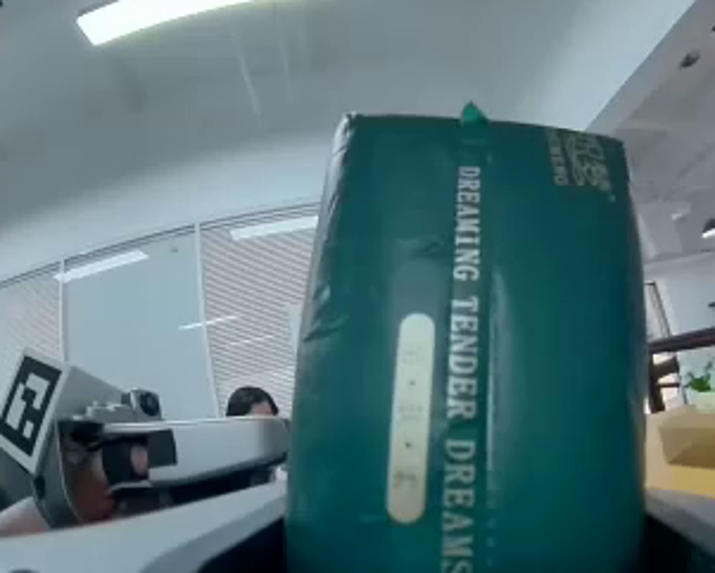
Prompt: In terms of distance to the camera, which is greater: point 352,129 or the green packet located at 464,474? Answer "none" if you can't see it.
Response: Point 352,129

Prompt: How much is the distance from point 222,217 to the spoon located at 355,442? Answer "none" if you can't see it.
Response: none

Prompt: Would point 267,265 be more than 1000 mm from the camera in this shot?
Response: Yes

